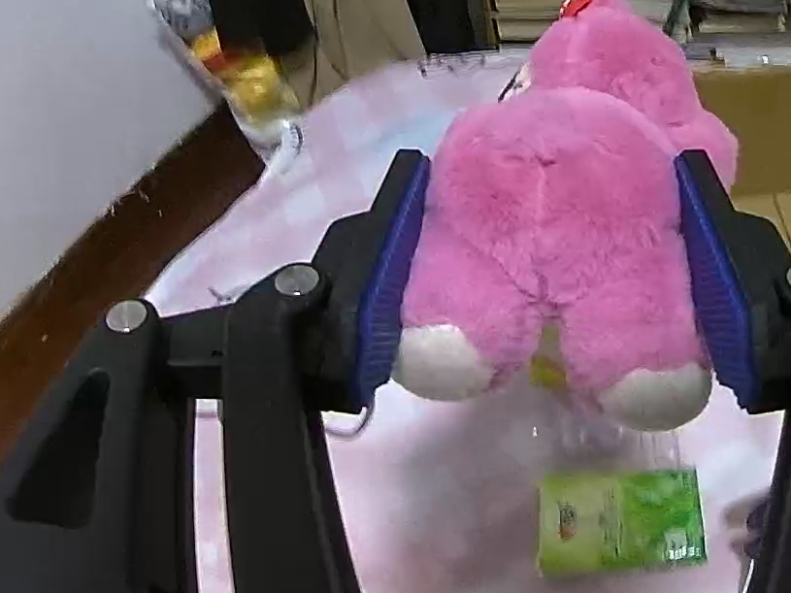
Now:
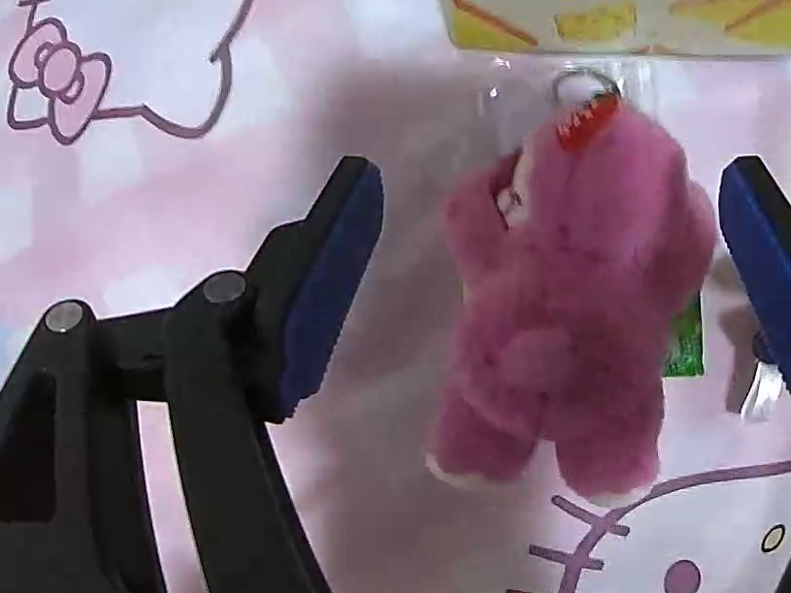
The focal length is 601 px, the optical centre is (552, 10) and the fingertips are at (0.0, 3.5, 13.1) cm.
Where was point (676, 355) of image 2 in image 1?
[683, 545]
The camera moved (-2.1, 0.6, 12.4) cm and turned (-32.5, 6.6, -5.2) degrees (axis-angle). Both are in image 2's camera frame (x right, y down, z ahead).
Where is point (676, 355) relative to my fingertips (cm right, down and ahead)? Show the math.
In image 1: (683, 545)
Lens distortion: too large to triangulate
Estimated depth ≈ 15.6 cm
Right of the camera ≈ 3.7 cm
Down from the camera ≈ 10.4 cm
From the fingertips = (right, down, depth) - fingertips = (3.7, 10.4, 15.6) - (0.0, 3.5, 13.1) = (3.7, 6.9, 2.5) cm
Between the fingers? no
